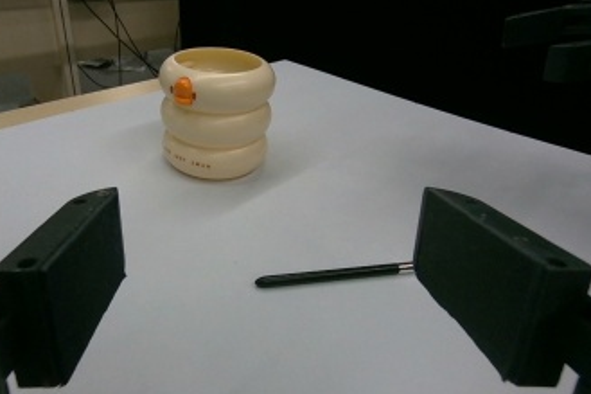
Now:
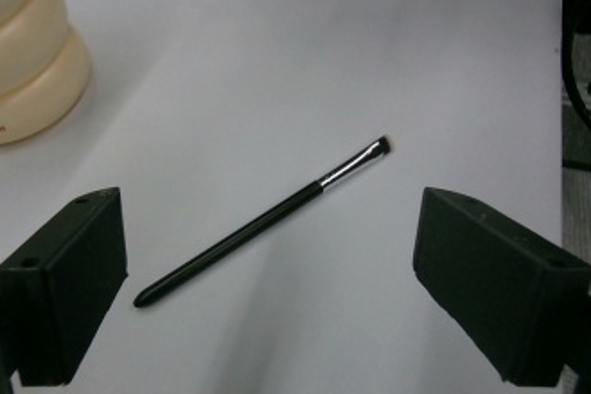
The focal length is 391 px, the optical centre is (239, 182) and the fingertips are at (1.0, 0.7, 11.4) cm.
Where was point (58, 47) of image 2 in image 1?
[255, 139]
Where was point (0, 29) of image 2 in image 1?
[237, 116]
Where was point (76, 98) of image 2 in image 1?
[250, 170]
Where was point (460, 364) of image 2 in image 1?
out of view
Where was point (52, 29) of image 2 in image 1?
[258, 129]
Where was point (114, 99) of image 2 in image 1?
[272, 180]
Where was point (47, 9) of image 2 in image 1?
[261, 118]
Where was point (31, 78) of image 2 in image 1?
[236, 147]
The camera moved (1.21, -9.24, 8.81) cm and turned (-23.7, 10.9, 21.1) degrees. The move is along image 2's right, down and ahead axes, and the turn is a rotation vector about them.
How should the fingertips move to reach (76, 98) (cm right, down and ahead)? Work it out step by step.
Match in image 1: (250, 170)
Lens distortion: small
With the camera's turn undone = (250, 170) rotated by (23.7, -10.9, -21.1) degrees = (135, 9)
Parallax in y = 9 - 98 = -89 px
Pixels from centre = 9 - 182 = -173 px
Depth = (focal length * move down - pixels from centre * move ahead) / parallax = (391 * (-9.24) - (-173) * 8.81) / (-89) = (-3612.84 - (-1524.13)) / (-89) = -2088.71 / (-89) = 23.5 cm
Right of the camera = (x - centre x) * depth / focal length = (76 - 239) * 23.5 / 391 = -9.8 cm
Down from the camera = (y - centre y) * depth / focal length = (98 - 182) * 23.5 / 391 = -5.0 cm
From the fingertips = (right, down, depth) - fingertips = (-9.8, -5.0, 23.5) - (1.0, 0.7, 11.4) = (-10.8, -5.7, 12.1) cm
Would the fingertips close on that exact spot? no
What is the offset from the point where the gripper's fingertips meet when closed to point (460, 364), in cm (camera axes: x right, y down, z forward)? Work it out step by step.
Match in image 1: out of view, so can't triangulate
Depth by eye: about 15.0 cm
Right of the camera: about 8.6 cm
Down from the camera: about 7.1 cm
From the fingertips = (right, down, depth) - fingertips = (8.6, 7.1, 15.0) - (1.0, 0.7, 11.4) = (7.6, 6.4, 3.6) cm
Would the fingertips close on that exact spot? no
